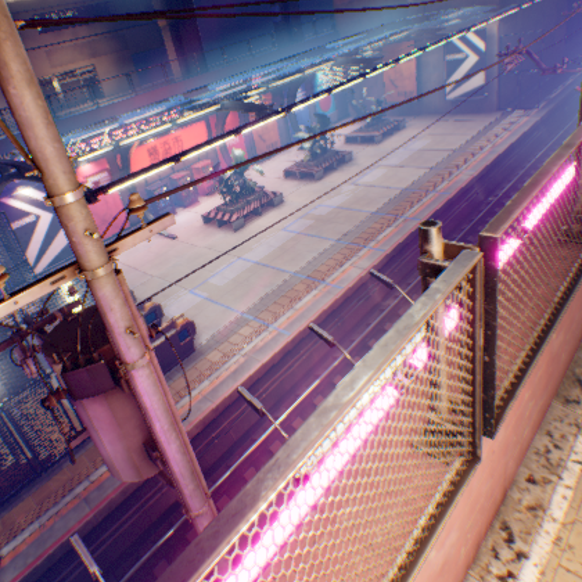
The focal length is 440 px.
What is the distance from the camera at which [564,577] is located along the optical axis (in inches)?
118

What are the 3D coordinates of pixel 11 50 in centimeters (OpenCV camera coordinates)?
(-151, -130, 210)

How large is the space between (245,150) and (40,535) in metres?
26.0

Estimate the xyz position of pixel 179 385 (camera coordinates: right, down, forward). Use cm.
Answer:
(-352, 289, 1377)

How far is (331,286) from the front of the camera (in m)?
17.1

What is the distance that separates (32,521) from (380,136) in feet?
94.4

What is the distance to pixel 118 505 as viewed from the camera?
1119 cm

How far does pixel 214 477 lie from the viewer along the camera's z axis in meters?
12.5

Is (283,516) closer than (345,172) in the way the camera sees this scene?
Yes

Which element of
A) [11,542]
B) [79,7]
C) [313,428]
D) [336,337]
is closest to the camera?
[313,428]

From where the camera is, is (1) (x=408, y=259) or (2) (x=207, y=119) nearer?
(1) (x=408, y=259)

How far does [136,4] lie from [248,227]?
115ft

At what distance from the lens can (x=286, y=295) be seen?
17.0m

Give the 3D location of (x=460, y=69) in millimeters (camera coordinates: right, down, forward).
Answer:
(11548, -15375, 30884)

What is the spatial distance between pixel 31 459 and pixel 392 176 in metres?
21.6

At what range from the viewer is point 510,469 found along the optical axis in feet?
11.0

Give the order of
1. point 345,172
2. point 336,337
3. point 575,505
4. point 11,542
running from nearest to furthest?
point 575,505 → point 11,542 → point 336,337 → point 345,172

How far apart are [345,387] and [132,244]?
2418mm

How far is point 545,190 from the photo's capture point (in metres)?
23.4

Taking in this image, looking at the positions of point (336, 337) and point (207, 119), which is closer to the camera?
point (336, 337)

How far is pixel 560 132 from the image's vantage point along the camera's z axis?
28787 mm

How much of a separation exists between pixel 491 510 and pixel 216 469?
10.9 metres

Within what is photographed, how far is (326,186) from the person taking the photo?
25830mm
